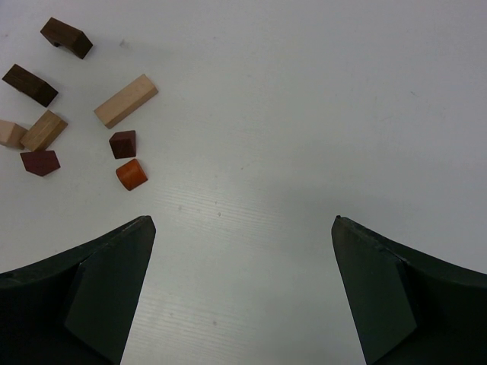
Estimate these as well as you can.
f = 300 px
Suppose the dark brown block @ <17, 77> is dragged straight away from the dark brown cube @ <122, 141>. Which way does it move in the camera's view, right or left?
left
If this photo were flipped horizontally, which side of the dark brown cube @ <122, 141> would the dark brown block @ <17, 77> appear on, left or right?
right
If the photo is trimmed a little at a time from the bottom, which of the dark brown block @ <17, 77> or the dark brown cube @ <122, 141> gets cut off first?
the dark brown cube
